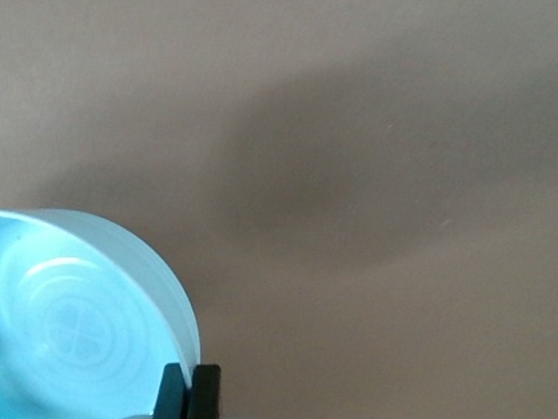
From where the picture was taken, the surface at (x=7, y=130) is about 300 millimeters away.
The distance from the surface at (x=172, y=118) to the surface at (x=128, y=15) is 61 millimeters.
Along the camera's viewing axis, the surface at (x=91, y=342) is 198 millimeters out.
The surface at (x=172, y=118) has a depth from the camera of 294 millimeters.
